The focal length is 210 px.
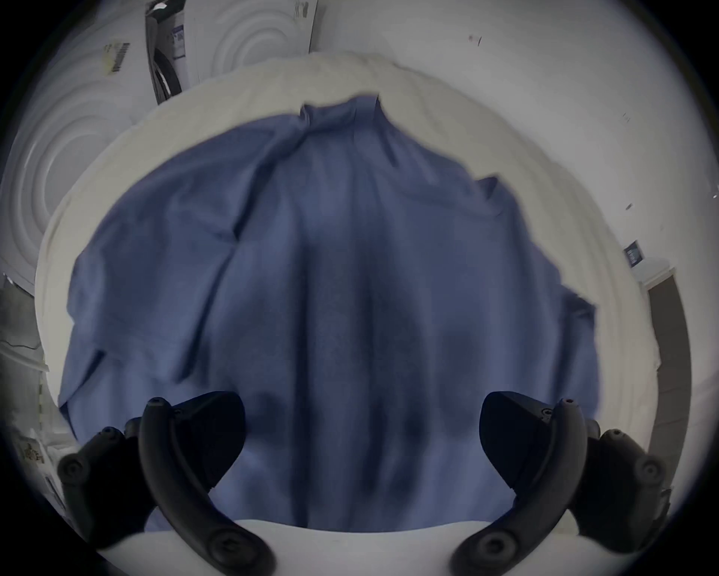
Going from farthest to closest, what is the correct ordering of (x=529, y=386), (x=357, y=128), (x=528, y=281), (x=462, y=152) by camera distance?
(x=462, y=152) → (x=357, y=128) → (x=528, y=281) → (x=529, y=386)

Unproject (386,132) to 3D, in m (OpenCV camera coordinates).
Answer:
(0.025, -0.144, 0.162)

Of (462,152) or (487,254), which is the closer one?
(487,254)

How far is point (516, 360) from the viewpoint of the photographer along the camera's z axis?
0.103 meters

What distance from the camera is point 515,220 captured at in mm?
156

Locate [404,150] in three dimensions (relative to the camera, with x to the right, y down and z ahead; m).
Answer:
(0.038, -0.117, 0.155)

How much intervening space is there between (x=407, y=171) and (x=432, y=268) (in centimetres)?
8.3

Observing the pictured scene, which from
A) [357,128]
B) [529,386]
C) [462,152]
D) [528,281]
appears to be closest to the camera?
[529,386]

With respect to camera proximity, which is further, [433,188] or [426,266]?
[433,188]

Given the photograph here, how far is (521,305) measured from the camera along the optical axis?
12.0 cm

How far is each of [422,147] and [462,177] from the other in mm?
46

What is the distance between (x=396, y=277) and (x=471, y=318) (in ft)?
0.159

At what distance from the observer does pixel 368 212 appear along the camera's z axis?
124 millimetres

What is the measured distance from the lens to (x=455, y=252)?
0.407ft

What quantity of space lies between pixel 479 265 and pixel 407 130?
155 millimetres

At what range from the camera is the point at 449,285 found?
0.374 ft

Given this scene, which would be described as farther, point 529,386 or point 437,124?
point 437,124

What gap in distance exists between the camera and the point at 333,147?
0.145 m

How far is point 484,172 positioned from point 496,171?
3.3cm

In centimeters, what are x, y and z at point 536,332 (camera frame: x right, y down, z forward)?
(12.4, 3.0, 11.5)

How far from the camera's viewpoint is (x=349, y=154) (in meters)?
0.143

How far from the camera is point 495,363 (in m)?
0.100

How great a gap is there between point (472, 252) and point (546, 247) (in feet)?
0.391
